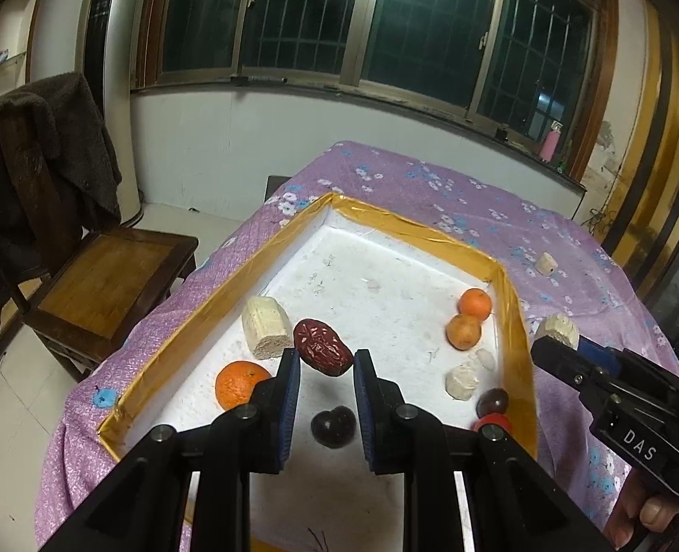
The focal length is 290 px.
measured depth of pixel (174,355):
13.3 cm
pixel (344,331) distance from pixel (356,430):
7.8 cm
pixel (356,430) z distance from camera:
15.6 cm
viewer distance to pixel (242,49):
109.3 cm
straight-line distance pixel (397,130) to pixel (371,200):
96.0 cm
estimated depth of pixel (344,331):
21.5 cm
